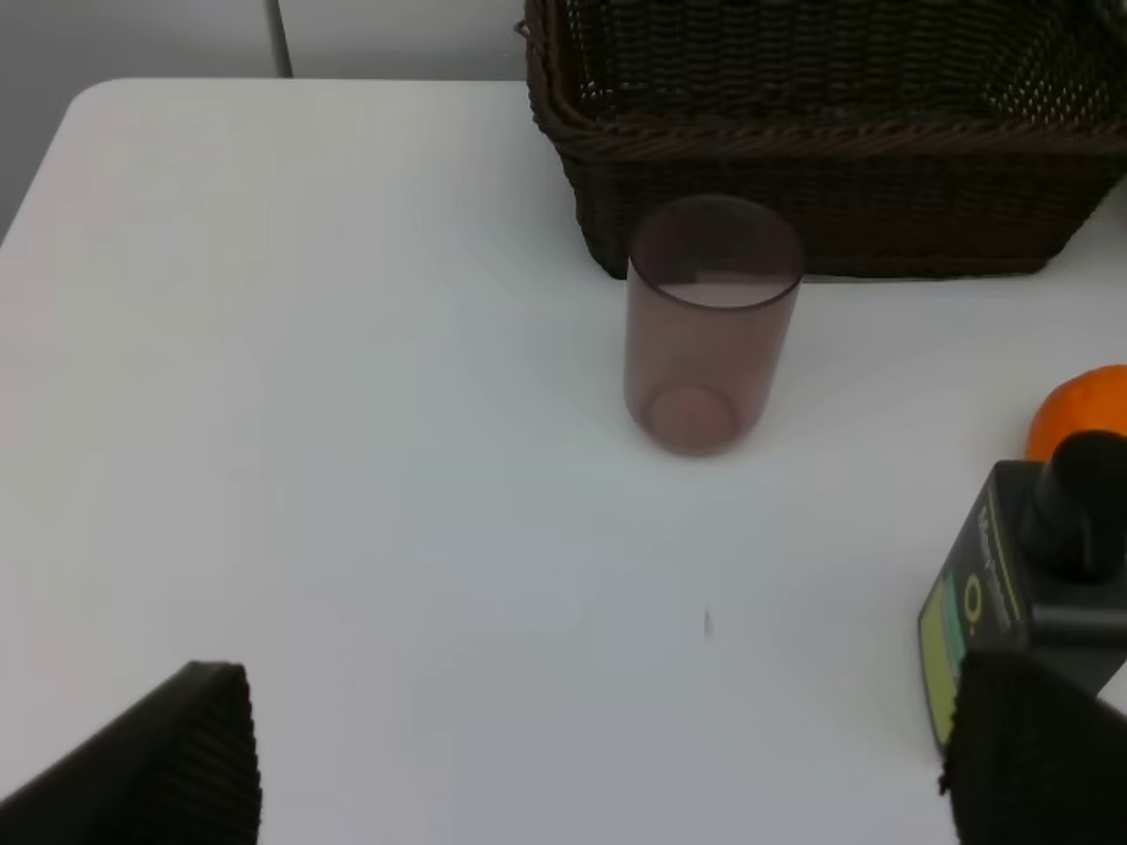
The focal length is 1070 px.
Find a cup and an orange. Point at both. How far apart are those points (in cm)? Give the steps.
Cup: pixel (708, 324), depth ~ 39.8 cm
Orange: pixel (1083, 414), depth ~ 43.1 cm
Offset across the image ~ 15.7 cm
Depth offset = 43.1 - 39.8 = 3.3 cm
Total distance = sqrt(offset across the image**2 + depth offset**2) = sqrt(15.7**2 + 3.3**2) = 16.0 cm
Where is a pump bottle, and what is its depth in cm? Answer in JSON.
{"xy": [1031, 601], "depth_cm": 30.5}
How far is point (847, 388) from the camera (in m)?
0.501
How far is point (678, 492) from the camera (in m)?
0.459
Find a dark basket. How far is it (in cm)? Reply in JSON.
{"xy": [828, 159], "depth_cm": 46.6}
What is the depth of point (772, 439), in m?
0.479
